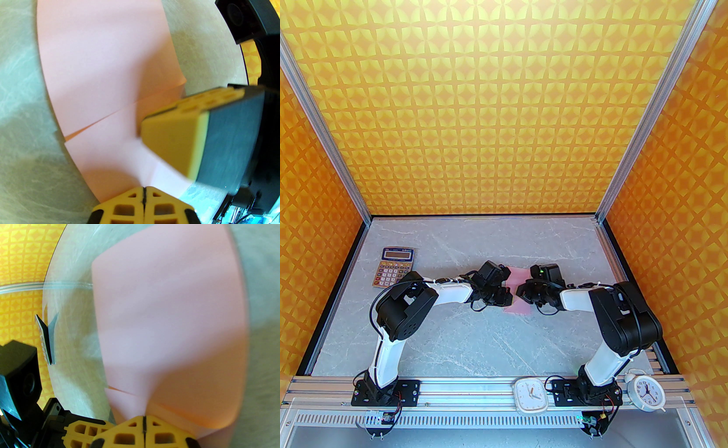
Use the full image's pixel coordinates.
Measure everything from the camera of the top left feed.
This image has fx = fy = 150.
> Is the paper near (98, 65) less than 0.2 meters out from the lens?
Yes
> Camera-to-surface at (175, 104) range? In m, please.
Close to 0.091 meters.
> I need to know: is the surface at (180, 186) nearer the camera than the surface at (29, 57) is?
No
